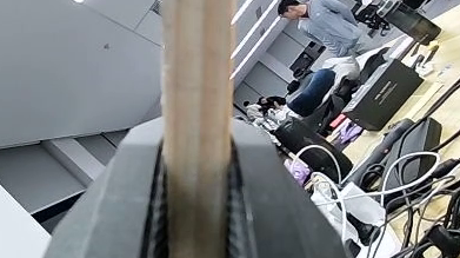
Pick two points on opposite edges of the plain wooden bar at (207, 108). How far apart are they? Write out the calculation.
Real span ~ 1.2 cm
Edge pixels: (164, 108), (231, 108)
Span in pixels = 231 - 164 = 67 px
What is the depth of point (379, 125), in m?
1.00
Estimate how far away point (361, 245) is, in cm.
54.6
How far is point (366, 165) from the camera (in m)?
0.78
